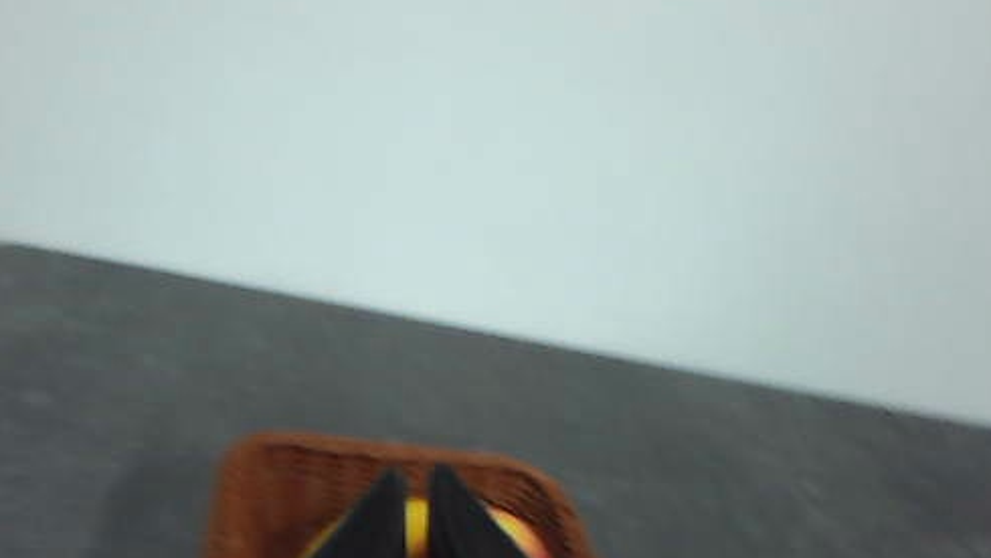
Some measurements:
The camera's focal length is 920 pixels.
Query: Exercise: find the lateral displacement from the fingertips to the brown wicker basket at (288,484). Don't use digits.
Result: Left seventy-one millimetres
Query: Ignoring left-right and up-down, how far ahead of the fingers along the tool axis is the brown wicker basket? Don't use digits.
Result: Three hundred eighteen millimetres
